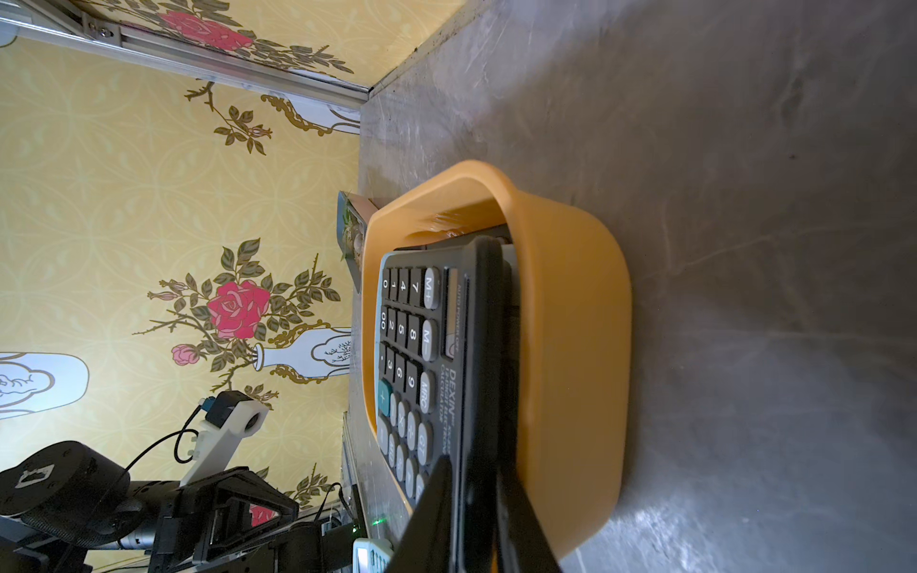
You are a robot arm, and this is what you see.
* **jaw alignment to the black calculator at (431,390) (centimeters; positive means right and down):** -1.3, -1.0
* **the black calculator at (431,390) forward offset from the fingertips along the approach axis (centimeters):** 2.0
